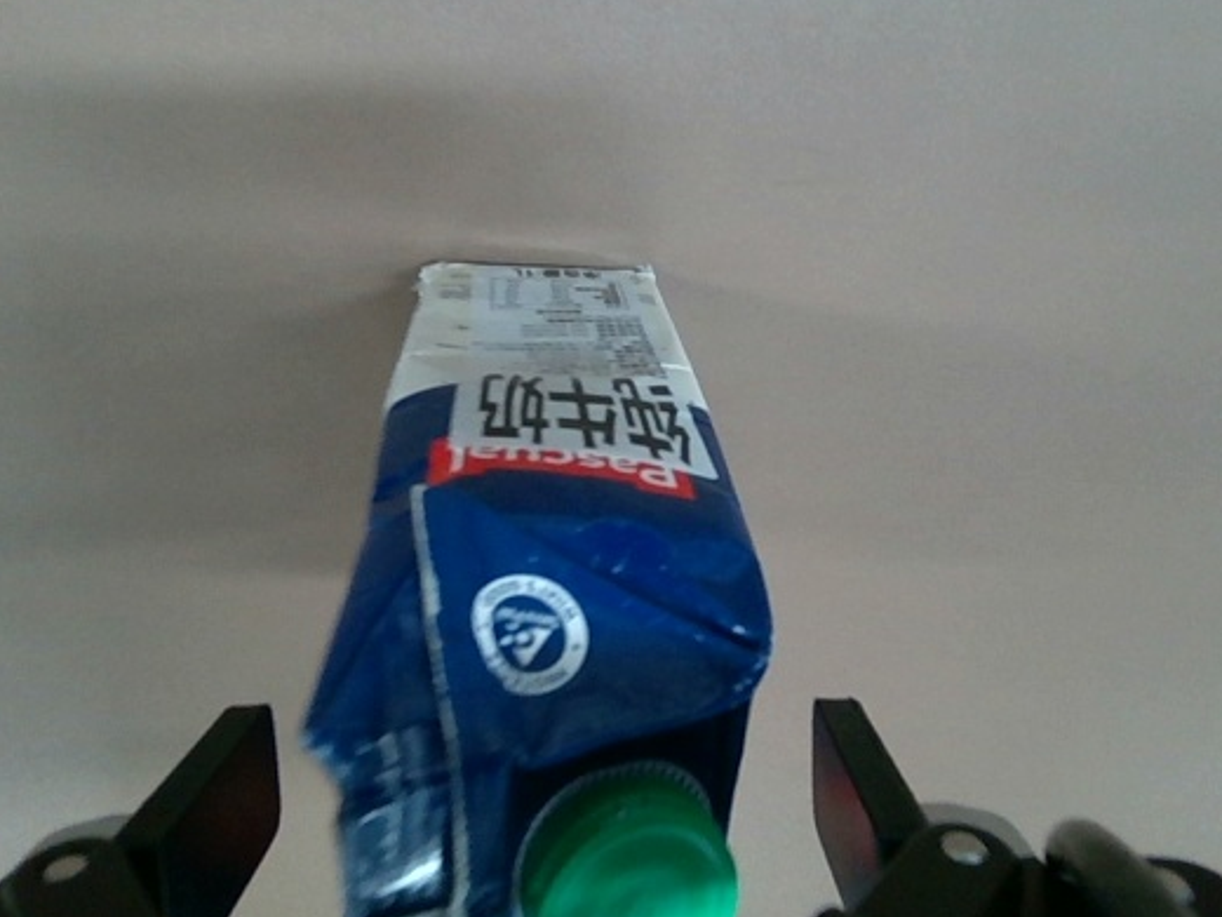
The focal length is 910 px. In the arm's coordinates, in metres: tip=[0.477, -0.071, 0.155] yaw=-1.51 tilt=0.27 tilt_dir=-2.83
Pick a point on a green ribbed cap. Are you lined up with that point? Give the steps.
Green ribbed cap: pixel (628, 864)
Spot straight below the gripper: (535, 388)
Offset right in the image ≈ 0.011 m
Offset up in the image ≈ 0.013 m (as if seen from straight overhead; perspective puts the point's pixel below the landing spot)
Image right, in the arm's axes = (cos(yaw), sin(yaw)) = (cos(-1.51), sin(-1.51)) = (0.061, -0.998)
Image up, in the arm's axes = (-sin(yaw), cos(yaw)) = (0.998, 0.061)
Move = offset right × image right + offset up × image up = 0.011 × (0.061, -0.998) + 0.013 × (0.998, 0.061) = (0.014, -0.010) m
New position = tip + move = (0.477, -0.071) + (0.014, -0.010) = (0.491, -0.081) m
Length of the move = √(0.014² + (-0.010)²) = 0.017 m
Lined up (within 0.02 m)? 0.017 < 0.02, so yes
